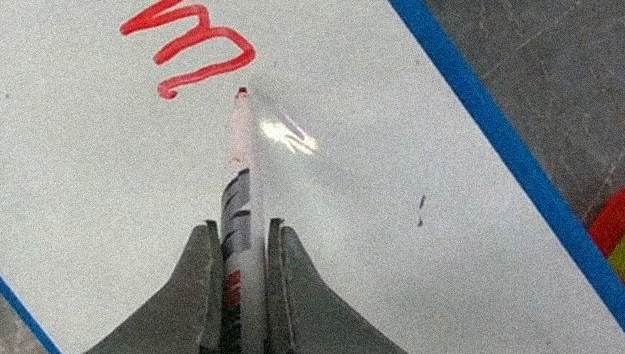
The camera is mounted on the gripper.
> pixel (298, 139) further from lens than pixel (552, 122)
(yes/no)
No.
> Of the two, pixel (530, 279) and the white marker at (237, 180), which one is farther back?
Pixel (530, 279).
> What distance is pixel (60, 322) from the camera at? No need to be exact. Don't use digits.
Twenty-seven centimetres.
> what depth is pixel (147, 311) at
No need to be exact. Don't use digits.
Nine centimetres.
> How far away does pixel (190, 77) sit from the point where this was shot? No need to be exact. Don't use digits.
Twenty centimetres.
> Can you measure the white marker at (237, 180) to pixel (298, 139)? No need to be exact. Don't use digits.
Four centimetres.
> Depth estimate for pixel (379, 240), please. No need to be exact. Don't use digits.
Twenty centimetres.
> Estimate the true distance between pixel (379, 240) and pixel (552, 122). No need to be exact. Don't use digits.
Nineteen centimetres.
